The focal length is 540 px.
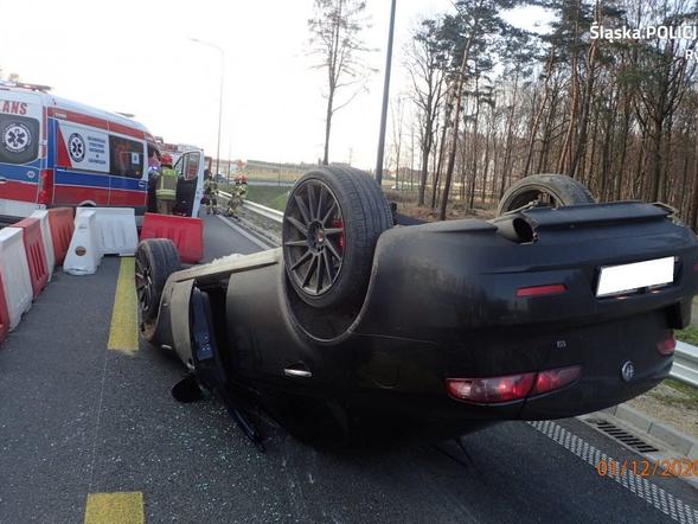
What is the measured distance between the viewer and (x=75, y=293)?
21.2 feet

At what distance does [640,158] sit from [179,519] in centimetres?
3730

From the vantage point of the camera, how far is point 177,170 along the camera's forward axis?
578 inches

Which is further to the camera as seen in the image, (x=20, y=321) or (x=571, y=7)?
(x=571, y=7)

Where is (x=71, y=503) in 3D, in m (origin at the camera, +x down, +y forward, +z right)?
(1.08, 2.44, -1.25)

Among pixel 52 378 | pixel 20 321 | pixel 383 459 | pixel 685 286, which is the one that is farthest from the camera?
pixel 20 321

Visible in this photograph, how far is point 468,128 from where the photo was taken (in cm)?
4505

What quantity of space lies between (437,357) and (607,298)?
67 centimetres

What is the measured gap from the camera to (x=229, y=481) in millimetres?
2724

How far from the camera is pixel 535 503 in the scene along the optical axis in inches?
106

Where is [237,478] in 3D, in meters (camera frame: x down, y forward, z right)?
(1.11, 2.76, -0.57)

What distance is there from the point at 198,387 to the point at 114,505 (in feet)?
3.95

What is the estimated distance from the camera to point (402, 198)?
4750 centimetres

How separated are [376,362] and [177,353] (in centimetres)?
192

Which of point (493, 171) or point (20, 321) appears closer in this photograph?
point (20, 321)

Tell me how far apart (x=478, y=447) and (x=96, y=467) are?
6.95 ft

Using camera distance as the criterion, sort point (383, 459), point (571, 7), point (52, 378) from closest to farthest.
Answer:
point (383, 459)
point (52, 378)
point (571, 7)

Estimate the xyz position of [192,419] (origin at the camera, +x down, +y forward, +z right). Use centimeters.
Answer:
(99, 340, -98)

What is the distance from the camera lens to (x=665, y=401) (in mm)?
4269

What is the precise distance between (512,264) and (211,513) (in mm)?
1741

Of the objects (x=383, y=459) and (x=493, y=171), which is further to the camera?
(x=493, y=171)

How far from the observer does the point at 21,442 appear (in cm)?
295

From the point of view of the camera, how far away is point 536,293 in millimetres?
1859
